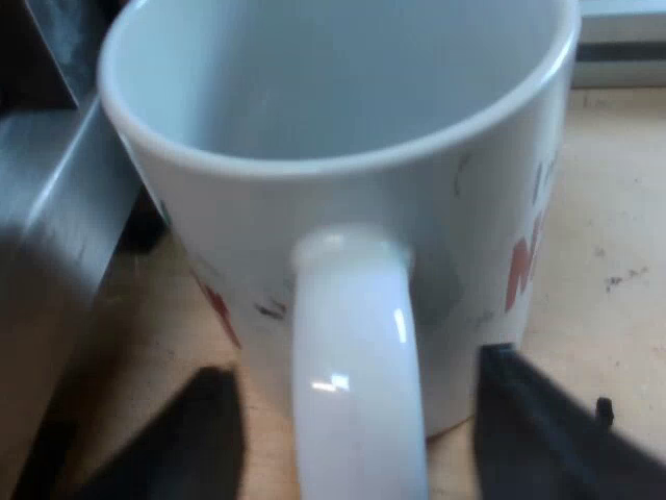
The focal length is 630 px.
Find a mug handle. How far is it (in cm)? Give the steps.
Location: (354, 354)
Edges: (291, 370), (418, 360)
Size in pixels = sqrt((418 - 291)**2 + (370 - 360)**2) = 127 px
Actual size ~ 1.7 cm
Depth = focal length * actual size / size in pixels = 630 * 1.7 / 127 = 8.4 cm
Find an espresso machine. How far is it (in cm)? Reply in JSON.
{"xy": [57, 208], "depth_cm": 15.9}
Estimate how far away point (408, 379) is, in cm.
8.3
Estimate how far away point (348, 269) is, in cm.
9.0
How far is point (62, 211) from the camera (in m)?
0.160
